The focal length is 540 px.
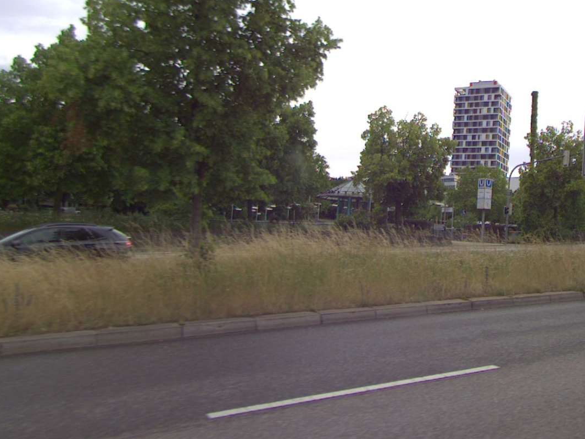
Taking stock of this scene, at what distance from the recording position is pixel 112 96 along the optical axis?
8.57 metres

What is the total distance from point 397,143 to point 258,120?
82.1 feet

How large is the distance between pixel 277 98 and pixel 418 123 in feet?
92.8

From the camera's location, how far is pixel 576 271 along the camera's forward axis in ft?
37.7

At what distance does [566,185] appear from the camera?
38.7 metres

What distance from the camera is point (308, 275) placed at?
10062mm

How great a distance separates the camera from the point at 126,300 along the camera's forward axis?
815cm

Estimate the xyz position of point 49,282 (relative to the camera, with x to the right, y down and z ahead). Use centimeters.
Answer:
(-353, 89, 870)

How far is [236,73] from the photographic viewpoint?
935 centimetres

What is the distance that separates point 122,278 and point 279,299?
2.42 meters

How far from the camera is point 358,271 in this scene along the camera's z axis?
1026 cm

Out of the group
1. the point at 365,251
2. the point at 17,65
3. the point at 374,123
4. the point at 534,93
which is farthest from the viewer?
the point at 534,93

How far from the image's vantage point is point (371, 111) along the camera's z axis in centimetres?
3701

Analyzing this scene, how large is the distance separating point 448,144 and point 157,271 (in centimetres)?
2981

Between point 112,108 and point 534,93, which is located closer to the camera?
point 112,108

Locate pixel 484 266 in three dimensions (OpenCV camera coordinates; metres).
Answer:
(3.91, 0.92, 10.58)

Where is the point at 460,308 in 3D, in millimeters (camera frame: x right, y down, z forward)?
(2923, 1500, 9174)

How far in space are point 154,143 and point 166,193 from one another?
2.65 feet

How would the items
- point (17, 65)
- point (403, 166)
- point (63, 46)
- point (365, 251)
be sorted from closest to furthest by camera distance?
point (63, 46) < point (365, 251) < point (17, 65) < point (403, 166)

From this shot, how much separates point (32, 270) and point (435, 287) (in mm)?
6960

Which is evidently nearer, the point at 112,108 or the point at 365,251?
the point at 112,108

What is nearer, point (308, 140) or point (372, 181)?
point (308, 140)

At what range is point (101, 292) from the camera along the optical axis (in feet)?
27.2
